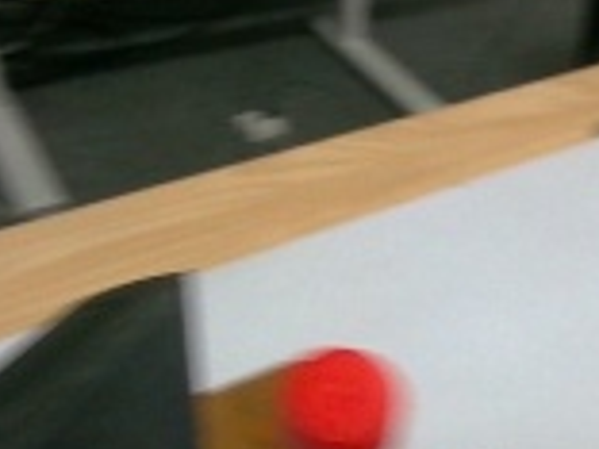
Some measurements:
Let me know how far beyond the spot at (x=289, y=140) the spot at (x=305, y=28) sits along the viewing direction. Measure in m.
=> Roughly 0.41 meters.
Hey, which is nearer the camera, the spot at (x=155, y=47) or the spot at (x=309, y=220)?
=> It looks like the spot at (x=309, y=220) is nearer.
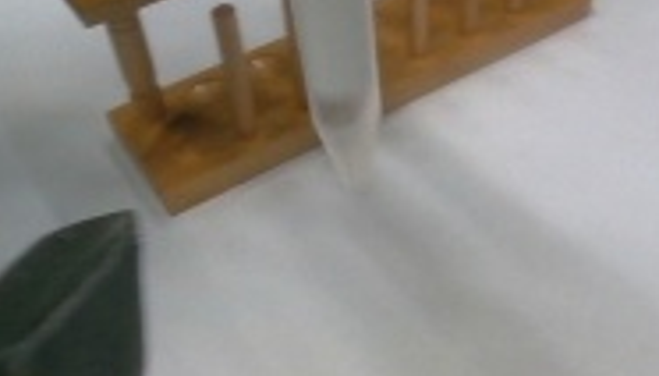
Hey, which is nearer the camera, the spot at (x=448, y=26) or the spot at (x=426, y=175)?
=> It looks like the spot at (x=426, y=175) is nearer.
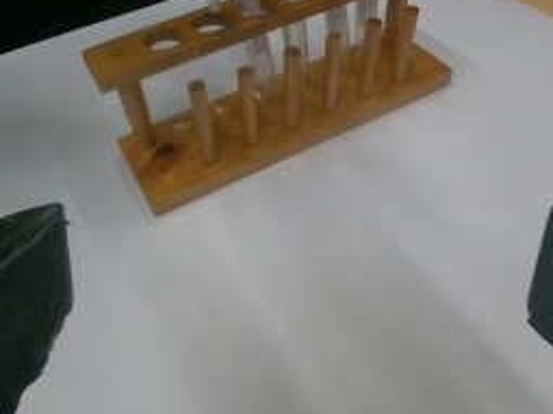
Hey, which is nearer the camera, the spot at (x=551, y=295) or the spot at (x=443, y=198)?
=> It looks like the spot at (x=551, y=295) is nearer.
